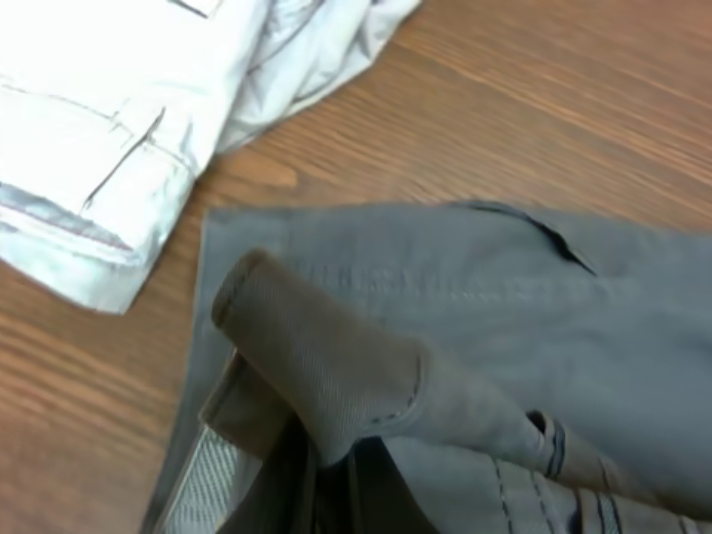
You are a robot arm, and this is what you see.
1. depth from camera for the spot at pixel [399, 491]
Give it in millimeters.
64 mm or so.
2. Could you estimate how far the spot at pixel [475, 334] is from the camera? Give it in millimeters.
It's roughly 231 mm from the lens.
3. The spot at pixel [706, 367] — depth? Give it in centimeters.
That's 23.5 cm.
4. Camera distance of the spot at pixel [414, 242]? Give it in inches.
9.2 in from the camera.
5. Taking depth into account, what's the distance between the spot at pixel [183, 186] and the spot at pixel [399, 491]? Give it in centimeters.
approx 15.8 cm
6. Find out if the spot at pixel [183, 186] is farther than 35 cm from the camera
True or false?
False.
